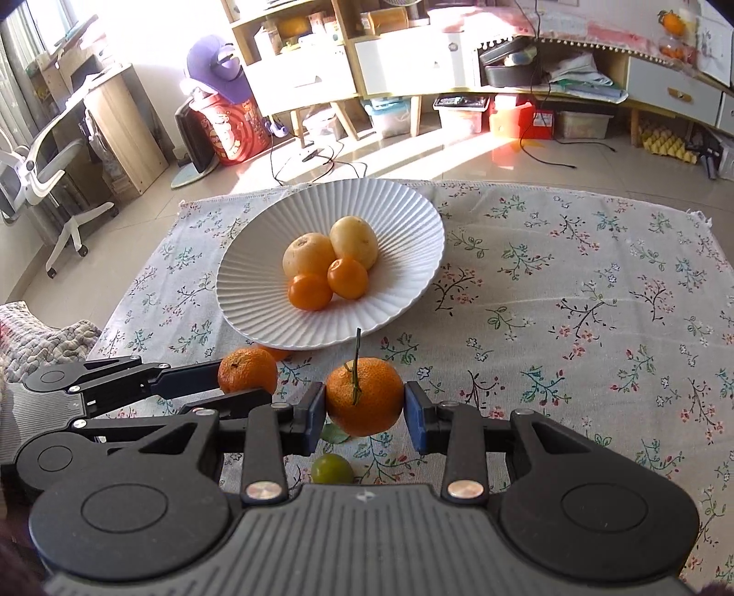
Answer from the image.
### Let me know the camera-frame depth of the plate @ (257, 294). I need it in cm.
30.0 cm from the camera.

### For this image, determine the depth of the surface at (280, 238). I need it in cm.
Around 34.6 cm.

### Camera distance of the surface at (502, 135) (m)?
Close to 1.005 m.

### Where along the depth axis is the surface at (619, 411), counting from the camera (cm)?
It's 18.8 cm away.

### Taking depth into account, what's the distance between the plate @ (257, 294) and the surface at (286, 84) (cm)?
I get 104.7 cm.

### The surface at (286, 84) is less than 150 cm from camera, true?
yes

